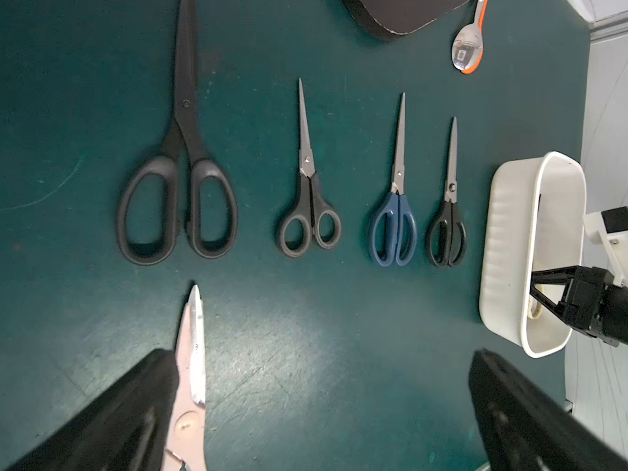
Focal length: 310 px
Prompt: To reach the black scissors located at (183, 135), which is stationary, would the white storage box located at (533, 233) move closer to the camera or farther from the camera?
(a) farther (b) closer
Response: b

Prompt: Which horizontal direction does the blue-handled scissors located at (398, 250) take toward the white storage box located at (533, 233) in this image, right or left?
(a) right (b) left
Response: a

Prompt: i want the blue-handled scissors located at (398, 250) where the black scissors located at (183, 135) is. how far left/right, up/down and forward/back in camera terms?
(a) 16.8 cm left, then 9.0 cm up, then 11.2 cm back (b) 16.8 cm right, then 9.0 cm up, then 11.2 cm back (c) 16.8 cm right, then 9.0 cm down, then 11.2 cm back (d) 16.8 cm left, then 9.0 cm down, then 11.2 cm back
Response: a

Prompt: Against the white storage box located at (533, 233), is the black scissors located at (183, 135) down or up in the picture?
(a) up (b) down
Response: a

